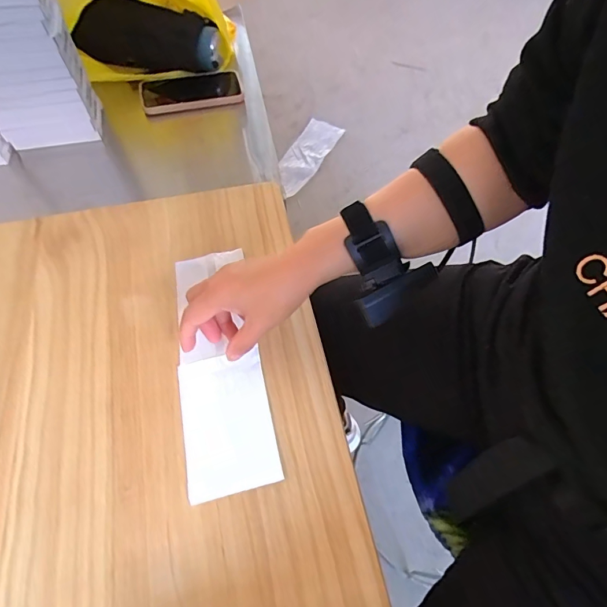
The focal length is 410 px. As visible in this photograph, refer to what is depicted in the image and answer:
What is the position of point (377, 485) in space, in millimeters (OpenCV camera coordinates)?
(156, 379, 856)

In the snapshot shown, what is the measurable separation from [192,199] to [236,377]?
0.250 m

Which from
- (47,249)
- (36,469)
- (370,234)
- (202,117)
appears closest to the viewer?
(370,234)

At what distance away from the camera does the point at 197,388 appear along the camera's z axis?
0.399 m

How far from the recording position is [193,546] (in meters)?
0.330

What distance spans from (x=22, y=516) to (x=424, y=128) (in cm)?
162.5

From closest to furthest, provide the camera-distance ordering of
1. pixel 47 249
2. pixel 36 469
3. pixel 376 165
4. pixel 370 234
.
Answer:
pixel 370 234 → pixel 36 469 → pixel 47 249 → pixel 376 165

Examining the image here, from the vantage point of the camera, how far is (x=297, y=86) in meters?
1.554

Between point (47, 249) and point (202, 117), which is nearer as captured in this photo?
point (47, 249)

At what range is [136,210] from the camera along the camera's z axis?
1.677 feet

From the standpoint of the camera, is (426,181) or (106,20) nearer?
(426,181)

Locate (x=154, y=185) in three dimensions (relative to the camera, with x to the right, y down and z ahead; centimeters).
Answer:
(-26.8, -21.3, 75.4)

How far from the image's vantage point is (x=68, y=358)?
0.411m

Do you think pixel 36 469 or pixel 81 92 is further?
pixel 81 92

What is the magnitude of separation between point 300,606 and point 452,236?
0.306m

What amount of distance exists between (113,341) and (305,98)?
138.2 centimetres

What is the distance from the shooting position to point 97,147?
67.4 cm

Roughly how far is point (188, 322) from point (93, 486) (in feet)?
0.520

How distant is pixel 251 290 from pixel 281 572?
0.219 m

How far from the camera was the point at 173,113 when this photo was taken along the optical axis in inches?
27.52

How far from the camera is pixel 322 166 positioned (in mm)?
1317

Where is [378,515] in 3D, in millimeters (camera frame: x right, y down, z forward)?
(154, 430, 833)

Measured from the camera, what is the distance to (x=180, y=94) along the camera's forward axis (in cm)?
73.5
